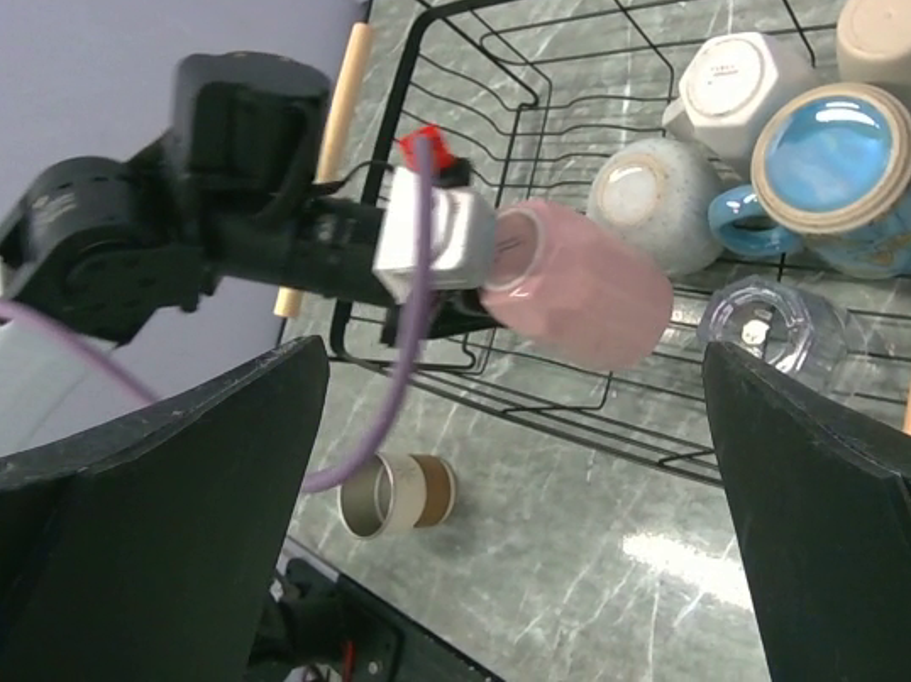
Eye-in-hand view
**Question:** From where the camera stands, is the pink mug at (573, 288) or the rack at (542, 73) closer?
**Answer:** That would be the pink mug.

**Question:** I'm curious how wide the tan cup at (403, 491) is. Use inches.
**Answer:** Somewhere near 2.7 inches.

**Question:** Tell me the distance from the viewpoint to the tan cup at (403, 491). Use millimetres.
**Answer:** It's about 583 millimetres away.

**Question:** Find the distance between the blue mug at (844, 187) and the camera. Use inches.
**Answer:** 13.1 inches or so.

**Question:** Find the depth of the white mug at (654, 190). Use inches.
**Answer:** Roughly 17.4 inches.

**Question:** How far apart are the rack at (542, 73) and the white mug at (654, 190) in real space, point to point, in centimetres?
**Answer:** Just about 29.2 centimetres.

